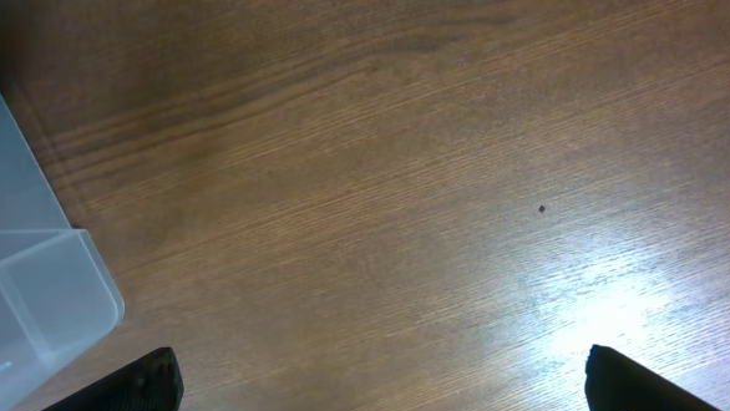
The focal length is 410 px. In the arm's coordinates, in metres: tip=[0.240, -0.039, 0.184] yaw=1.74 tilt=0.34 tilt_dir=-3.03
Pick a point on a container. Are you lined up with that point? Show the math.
Container: at (49, 294)
Where the gripper would land: (369, 249)
Offset right in the image ≈ -0.229 m
Offset up in the image ≈ -0.035 m
Image right, in the arm's axes = (cos(yaw), sin(yaw)) = (cos(1.74), sin(1.74)) = (-0.168, 0.986)
Image up, in the arm's axes = (-sin(yaw), cos(yaw)) = (-0.986, -0.168)
Move = offset right × image right + offset up × image up = -0.229 × (-0.168, 0.986) + (-0.035) × (-0.986, -0.168) = (0.073, -0.220) m
Target = tip + move = (0.240, -0.039) + (0.073, -0.220) = (0.313, -0.259) m
Length of the move = √(0.073² + (-0.220)²) = 0.232 m
Lined up (within 0.02 m)? 0.232 ≥ 0.02, so no
